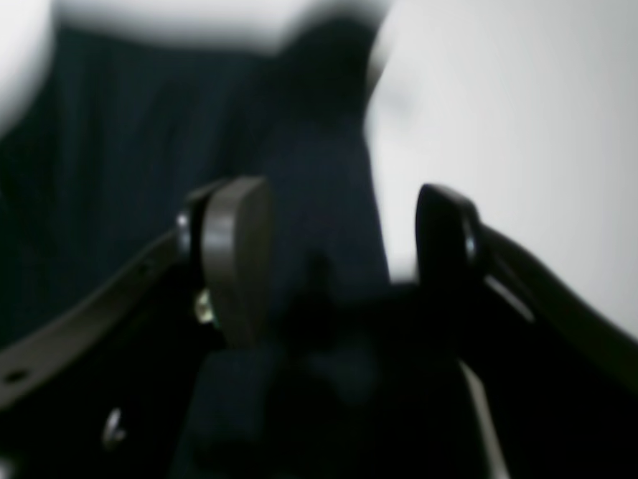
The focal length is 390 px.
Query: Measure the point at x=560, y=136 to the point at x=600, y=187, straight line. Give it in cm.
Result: approximately 3.9 cm
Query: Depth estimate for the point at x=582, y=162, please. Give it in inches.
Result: approximately 9.1 in
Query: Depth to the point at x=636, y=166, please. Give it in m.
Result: approximately 0.230 m
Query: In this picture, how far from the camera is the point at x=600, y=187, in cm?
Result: approximately 22.8 cm
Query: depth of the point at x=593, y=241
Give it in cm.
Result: approximately 22.2 cm
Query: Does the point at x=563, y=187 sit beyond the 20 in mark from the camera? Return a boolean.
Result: false
